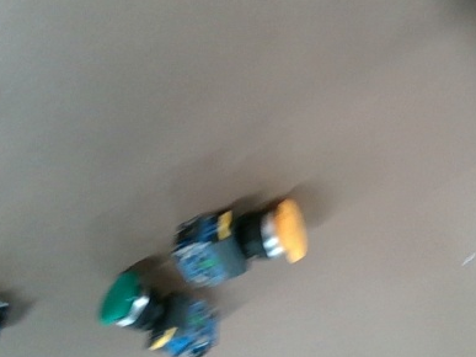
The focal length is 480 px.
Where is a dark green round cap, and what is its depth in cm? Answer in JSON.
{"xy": [116, 305], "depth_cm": 31.5}
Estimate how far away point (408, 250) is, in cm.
35.4
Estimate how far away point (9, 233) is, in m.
0.304
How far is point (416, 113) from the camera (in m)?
0.286
